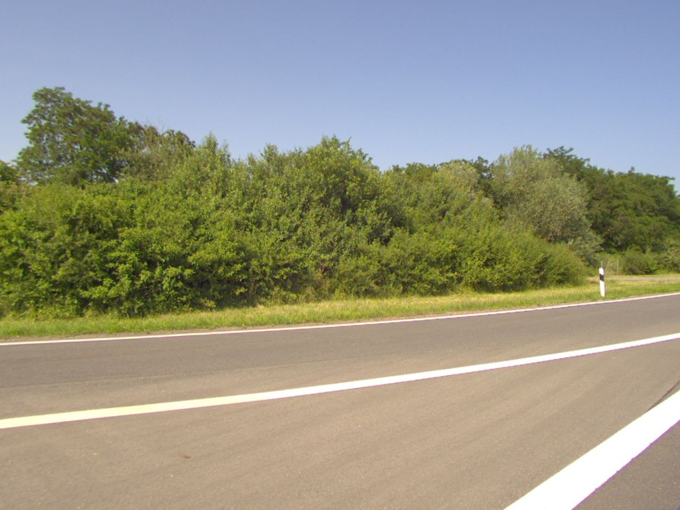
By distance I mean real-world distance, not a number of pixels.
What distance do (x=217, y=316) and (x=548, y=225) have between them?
158 ft

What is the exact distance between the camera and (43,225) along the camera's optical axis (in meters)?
13.0

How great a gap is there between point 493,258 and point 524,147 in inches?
1336

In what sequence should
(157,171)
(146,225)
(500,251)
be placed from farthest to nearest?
(157,171) > (500,251) > (146,225)

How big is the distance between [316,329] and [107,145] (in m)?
36.8

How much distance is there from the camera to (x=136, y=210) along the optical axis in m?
14.7

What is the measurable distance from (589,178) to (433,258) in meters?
43.8

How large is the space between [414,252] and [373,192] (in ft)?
11.4

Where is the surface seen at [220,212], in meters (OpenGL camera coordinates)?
(-4.20, 1.42, -17.41)

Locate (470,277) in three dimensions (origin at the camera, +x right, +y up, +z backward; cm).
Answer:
(574, -96, -2316)

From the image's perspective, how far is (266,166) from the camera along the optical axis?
2131 cm

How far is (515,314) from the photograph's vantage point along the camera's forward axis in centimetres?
1337

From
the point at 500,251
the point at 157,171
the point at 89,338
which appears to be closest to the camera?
the point at 89,338

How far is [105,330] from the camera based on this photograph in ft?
33.0

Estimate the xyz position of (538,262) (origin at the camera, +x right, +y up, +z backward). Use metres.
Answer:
(10.07, -0.34, -27.03)

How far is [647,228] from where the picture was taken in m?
57.0

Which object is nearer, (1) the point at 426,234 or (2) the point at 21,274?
(2) the point at 21,274

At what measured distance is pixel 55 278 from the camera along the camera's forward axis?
12.2m

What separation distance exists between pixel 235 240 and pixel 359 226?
6.80m

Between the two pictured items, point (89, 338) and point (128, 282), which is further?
point (128, 282)

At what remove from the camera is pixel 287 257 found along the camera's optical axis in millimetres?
16848

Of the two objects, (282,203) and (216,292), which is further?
(282,203)

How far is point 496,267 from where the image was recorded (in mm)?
25053
